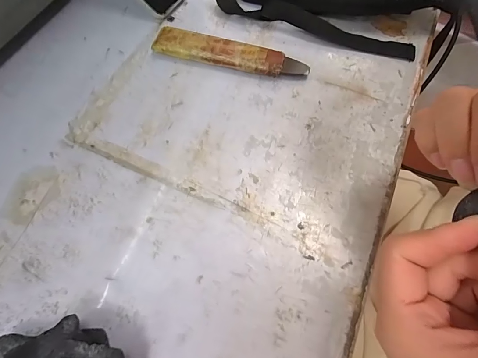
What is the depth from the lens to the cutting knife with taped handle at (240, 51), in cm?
35.8
